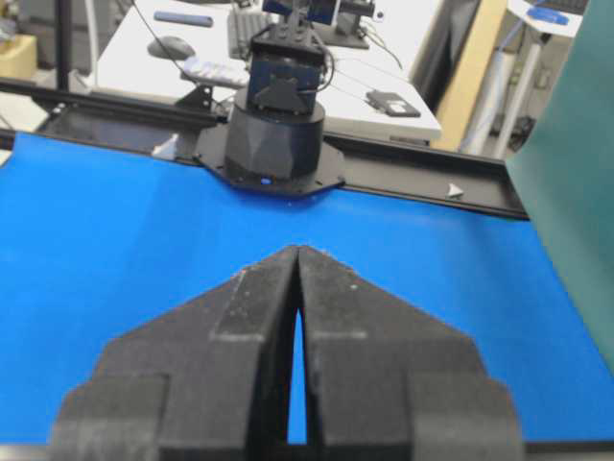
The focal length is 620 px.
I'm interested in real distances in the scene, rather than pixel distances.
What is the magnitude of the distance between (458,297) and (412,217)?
0.154 meters

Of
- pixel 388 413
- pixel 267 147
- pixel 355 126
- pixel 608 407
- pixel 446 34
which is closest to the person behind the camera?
pixel 388 413

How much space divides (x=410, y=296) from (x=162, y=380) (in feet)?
1.917

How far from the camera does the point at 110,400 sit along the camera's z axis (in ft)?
0.257

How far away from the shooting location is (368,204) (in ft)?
2.601

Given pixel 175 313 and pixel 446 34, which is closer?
pixel 175 313

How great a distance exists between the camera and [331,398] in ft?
0.262

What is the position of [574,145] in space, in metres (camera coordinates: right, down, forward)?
(0.338, -0.116, 0.776)

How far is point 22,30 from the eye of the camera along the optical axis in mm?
3140

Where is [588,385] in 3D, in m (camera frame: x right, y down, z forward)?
(0.267, 0.137, 0.582)

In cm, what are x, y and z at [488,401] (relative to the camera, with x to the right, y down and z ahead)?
(2.3, 2.0, 7.8)

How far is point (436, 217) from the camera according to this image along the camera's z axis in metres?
0.797

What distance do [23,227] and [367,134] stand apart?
27.60 inches

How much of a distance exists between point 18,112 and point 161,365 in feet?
3.024

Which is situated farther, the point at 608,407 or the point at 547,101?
the point at 547,101

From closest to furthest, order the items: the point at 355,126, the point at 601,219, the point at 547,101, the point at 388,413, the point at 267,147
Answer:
1. the point at 388,413
2. the point at 601,219
3. the point at 267,147
4. the point at 547,101
5. the point at 355,126

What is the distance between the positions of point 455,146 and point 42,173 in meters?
2.021

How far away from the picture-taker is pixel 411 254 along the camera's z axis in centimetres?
71.3

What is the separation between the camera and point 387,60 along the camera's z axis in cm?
149.1

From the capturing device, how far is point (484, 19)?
7.363 feet

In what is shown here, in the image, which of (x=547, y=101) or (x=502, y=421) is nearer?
(x=502, y=421)

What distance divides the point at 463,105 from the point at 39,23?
2.159m

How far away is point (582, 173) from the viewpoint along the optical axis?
0.742 m
